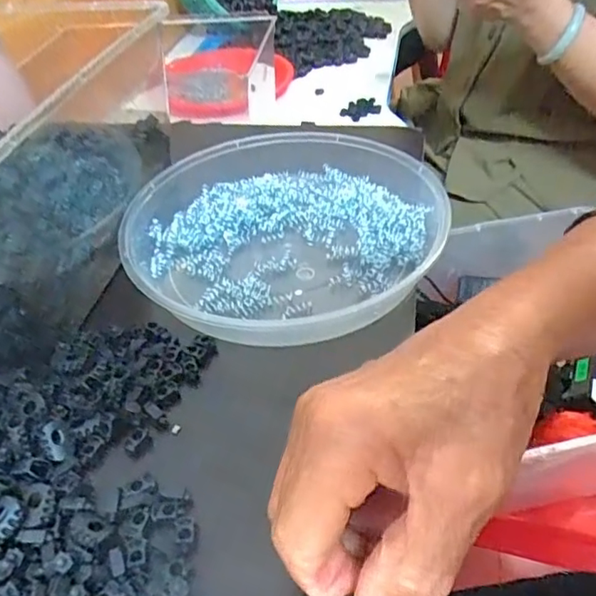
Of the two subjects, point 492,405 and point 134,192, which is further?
point 134,192

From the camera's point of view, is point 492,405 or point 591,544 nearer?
point 492,405

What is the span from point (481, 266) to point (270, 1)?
751mm

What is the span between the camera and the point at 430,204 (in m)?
0.414

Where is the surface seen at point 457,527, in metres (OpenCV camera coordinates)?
(0.046, 0.066, 0.159)

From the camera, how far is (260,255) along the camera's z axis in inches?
16.46

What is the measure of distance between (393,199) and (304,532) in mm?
326

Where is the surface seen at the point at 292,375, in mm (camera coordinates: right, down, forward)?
(-3, 48, 344)

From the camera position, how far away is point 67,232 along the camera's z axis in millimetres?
348

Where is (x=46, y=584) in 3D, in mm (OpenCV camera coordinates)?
(-109, 124, 240)

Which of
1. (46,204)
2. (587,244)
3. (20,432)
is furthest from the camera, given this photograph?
(46,204)

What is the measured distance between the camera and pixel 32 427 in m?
0.298

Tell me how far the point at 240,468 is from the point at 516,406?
0.559ft

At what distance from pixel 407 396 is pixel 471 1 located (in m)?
0.621

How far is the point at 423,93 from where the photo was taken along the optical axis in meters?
1.062

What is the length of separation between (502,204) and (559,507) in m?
0.426

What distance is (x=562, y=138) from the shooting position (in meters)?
0.769

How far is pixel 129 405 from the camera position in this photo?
31.6 centimetres

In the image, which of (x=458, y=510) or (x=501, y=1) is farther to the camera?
(x=501, y=1)

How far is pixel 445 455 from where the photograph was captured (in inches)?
6.40

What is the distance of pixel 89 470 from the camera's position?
0.984ft

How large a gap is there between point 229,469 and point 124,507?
0.183 ft

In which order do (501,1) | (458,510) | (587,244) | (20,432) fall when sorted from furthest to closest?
(501,1) → (20,432) → (587,244) → (458,510)
